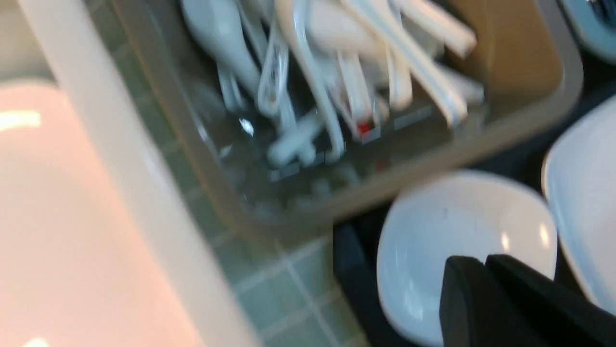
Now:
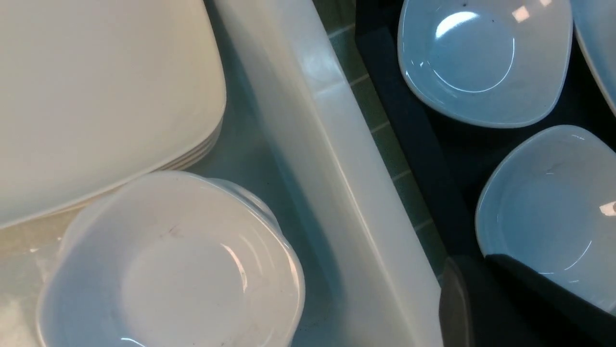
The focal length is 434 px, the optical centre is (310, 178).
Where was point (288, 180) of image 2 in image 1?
out of view
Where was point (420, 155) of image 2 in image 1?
out of view
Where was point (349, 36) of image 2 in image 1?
[331, 254]
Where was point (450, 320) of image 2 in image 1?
on the gripper
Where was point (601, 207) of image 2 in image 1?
out of view
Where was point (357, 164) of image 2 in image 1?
out of view
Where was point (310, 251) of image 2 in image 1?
out of view
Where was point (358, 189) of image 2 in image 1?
out of view
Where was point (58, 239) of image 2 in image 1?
out of view
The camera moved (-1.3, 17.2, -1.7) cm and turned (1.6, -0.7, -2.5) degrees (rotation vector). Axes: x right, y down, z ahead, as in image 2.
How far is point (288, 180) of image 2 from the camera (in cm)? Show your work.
Match in image 1: out of view, so can't triangulate
Depth ≈ 31.0 cm
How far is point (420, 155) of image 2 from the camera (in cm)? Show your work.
Match in image 1: out of view, so can't triangulate
Depth ≈ 30.7 cm
